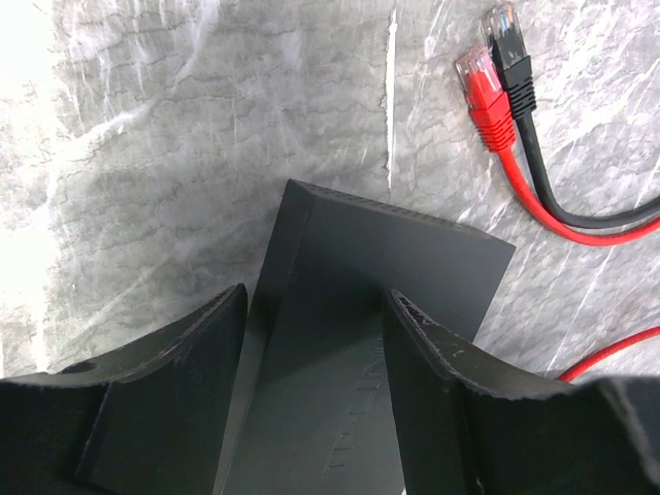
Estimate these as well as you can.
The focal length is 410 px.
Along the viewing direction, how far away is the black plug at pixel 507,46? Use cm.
15.3
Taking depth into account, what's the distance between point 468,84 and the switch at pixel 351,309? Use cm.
9.8
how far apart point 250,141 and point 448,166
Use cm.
8.6
